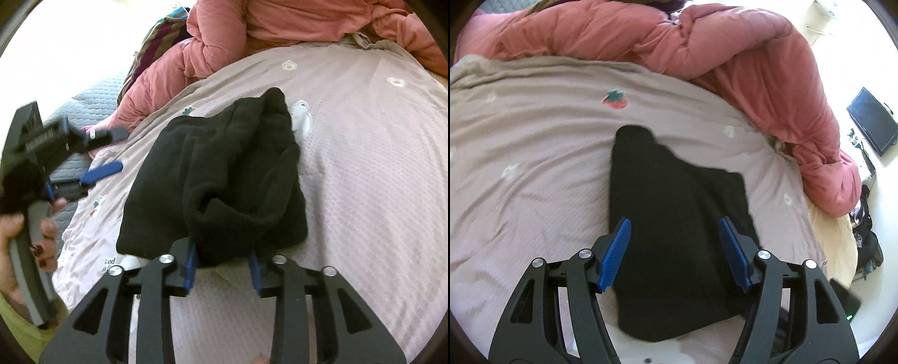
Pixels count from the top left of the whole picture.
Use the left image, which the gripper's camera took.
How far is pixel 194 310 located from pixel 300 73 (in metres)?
0.386

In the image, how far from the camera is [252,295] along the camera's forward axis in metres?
0.101

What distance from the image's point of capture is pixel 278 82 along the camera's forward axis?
275mm

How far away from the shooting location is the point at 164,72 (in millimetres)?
449

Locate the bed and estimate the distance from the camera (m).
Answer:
(364, 168), 0.107 m

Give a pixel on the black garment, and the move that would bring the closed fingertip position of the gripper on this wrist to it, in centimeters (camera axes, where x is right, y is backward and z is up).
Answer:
[224, 173], offset (0.0, 1.9, 4.3)

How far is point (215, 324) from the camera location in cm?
9.5

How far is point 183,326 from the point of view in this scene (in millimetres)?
102

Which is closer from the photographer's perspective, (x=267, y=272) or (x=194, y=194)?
(x=267, y=272)

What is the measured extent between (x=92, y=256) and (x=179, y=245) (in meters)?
0.338

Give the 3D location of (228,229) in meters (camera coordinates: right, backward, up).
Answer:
(0.003, -0.091, -0.025)

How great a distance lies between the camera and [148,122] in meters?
0.549

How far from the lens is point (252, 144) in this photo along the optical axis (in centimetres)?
14.0

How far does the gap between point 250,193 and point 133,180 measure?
1.180 ft

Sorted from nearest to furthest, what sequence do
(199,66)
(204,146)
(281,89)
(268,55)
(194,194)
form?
(194,194) → (204,146) → (281,89) → (268,55) → (199,66)

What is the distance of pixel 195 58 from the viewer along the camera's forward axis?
40.0 cm

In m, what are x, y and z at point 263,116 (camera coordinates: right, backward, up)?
(0.043, -0.165, 0.070)

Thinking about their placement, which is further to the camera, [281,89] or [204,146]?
[281,89]

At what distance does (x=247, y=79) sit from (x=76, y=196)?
412mm
